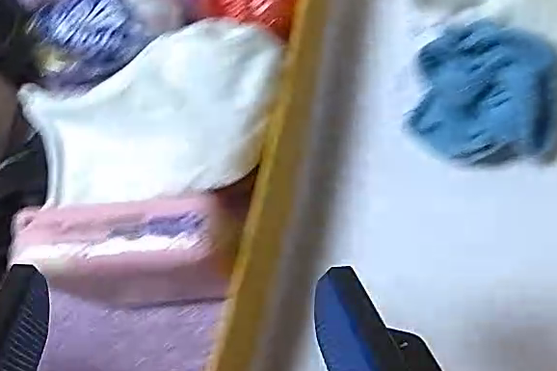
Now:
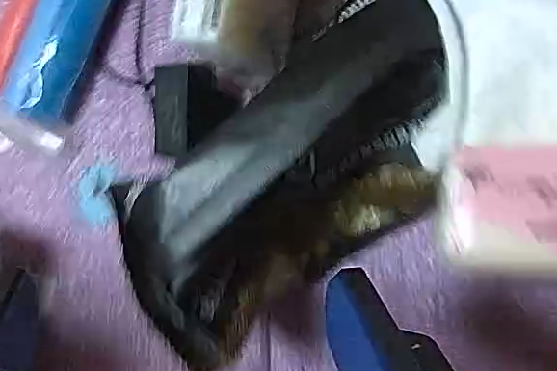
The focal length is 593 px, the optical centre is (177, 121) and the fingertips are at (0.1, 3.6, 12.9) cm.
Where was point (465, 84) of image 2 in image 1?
[60, 181]
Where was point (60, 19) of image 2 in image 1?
out of view
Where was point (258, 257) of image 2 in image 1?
out of view
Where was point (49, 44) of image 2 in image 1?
out of view
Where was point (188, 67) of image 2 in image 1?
out of view
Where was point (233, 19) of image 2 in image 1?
out of view
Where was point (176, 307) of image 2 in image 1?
out of view
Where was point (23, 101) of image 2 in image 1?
out of view
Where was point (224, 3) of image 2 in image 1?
out of view
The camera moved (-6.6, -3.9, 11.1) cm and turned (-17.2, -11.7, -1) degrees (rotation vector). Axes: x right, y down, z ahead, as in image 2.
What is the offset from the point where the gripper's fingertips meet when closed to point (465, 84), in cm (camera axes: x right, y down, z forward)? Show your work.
In image 1: (60, 181)
Lens distortion: too large to triangulate
Depth by eye ≈ 12.7 cm
Right of the camera ≈ 6.8 cm
Down from the camera ≈ -0.9 cm
Offset = (right, down, depth) - fingertips = (6.8, -0.9, 12.7) - (0.1, 3.6, 12.9) = (6.7, -4.5, -0.2) cm
Between the fingers? no
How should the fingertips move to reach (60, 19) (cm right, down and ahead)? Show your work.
In image 1: out of view, so can't triangulate
Depth by eye ≈ 22.7 cm
Right of the camera ≈ -4.6 cm
Down from the camera ≈ -4.0 cm
Offset = (right, down, depth) - fingertips = (-4.6, -4.0, 22.7) - (0.1, 3.6, 12.9) = (-4.7, -7.6, 9.8) cm
Between the fingers? no
